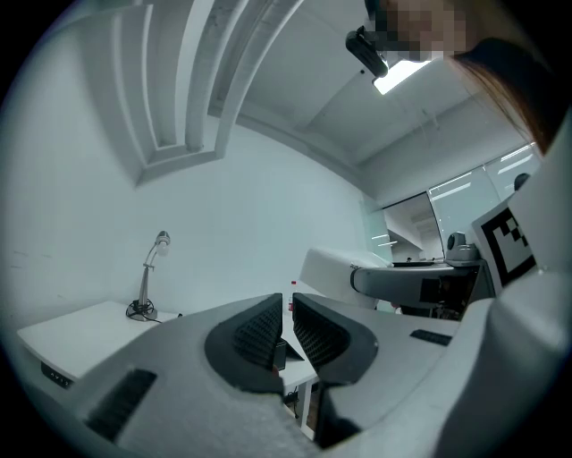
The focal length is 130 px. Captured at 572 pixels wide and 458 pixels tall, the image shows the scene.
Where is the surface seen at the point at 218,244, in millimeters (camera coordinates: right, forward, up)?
(-444, 811, -106)

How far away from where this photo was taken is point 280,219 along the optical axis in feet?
3.660

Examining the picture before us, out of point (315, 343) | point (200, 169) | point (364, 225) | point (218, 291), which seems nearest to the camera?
point (315, 343)

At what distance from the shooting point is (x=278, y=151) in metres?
1.349

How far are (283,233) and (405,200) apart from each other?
8.861ft

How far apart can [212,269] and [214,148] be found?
896mm

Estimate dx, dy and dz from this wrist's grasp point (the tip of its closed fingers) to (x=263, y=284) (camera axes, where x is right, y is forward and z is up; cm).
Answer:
(-17.6, 78.0, -33.6)

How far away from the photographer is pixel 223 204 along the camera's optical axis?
0.901m

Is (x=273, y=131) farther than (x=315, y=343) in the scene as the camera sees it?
Yes

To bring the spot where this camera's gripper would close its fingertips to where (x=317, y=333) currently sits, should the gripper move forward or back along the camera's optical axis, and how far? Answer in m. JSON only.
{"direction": "back", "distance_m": 0.039}

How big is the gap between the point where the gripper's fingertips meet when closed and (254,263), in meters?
0.847

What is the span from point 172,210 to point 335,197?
1.685 meters

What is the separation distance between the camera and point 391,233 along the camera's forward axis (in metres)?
3.126

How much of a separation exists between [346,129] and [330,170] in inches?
48.22

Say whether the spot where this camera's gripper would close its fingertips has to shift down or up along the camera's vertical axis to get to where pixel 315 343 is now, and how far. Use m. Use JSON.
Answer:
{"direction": "down", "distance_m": 0.021}

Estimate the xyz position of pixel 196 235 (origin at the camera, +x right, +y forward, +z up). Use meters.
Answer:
(-0.572, 0.752, -0.047)

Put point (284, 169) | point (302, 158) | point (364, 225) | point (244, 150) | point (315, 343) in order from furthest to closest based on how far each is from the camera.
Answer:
point (364, 225) > point (302, 158) > point (284, 169) > point (244, 150) > point (315, 343)

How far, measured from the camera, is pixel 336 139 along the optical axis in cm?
235.9

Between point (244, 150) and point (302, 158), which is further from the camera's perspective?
point (302, 158)

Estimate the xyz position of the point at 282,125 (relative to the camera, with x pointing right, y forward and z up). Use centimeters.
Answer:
(-7.0, 177.2, 157.0)

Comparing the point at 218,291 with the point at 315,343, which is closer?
the point at 315,343

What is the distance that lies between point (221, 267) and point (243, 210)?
428 millimetres

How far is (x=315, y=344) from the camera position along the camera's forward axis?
0.071m

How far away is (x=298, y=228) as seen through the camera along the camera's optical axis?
119.5 cm

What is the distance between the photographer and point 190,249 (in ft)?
2.342

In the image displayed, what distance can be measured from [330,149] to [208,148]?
2.171 metres

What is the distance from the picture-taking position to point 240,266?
2.778 feet
